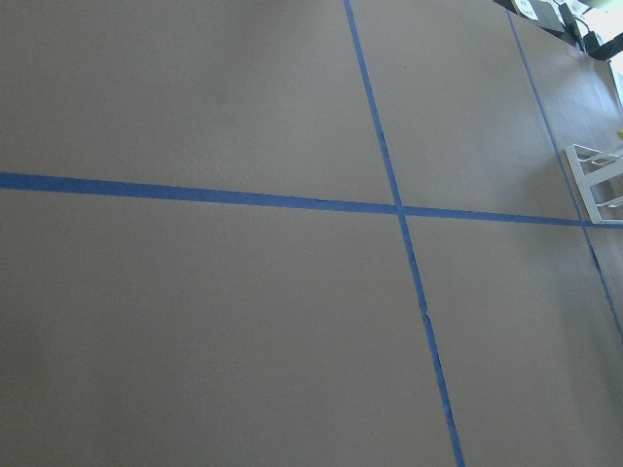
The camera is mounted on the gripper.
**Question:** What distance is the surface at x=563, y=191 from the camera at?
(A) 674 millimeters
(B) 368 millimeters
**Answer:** A

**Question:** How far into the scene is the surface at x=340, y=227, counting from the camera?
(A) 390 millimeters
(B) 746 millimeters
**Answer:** A

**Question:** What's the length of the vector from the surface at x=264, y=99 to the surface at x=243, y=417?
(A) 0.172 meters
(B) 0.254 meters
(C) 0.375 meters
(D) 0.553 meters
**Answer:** B

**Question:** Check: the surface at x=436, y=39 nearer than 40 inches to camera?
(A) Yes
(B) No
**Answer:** A

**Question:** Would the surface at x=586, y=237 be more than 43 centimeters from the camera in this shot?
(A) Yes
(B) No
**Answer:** A

